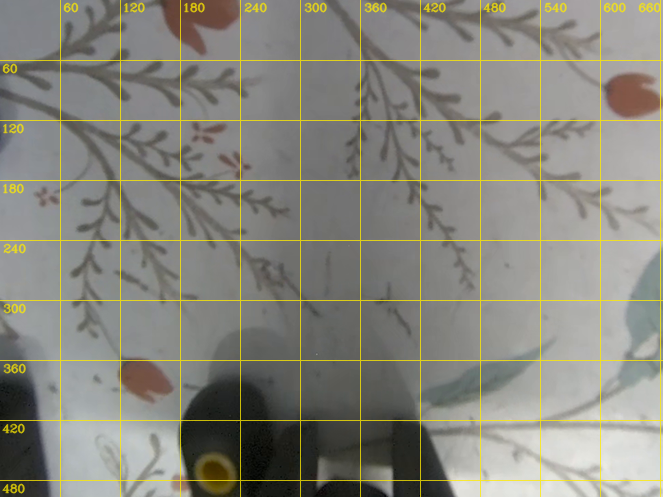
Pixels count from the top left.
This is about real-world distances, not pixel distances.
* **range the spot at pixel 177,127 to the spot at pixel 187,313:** 0.036 metres
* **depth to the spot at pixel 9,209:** 0.097 metres
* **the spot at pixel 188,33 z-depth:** 0.082 metres
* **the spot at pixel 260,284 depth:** 0.095 metres
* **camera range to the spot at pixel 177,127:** 0.088 metres
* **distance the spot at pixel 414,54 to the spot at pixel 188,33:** 0.042 metres
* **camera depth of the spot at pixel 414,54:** 0.079 metres
